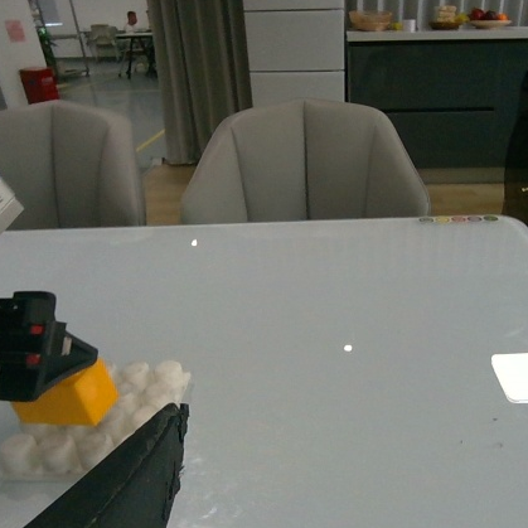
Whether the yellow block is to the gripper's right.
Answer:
No.
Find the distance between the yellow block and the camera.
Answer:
Depth: 37.4 cm.
